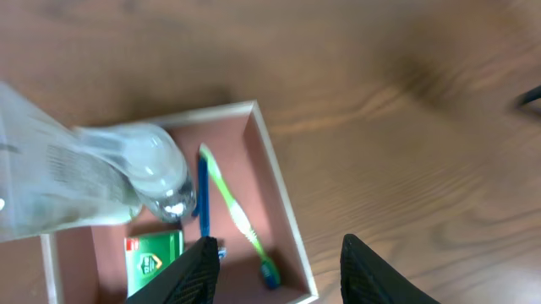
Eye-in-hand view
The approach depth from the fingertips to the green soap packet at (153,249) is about 13.0 cm.
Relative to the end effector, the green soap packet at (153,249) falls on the left.
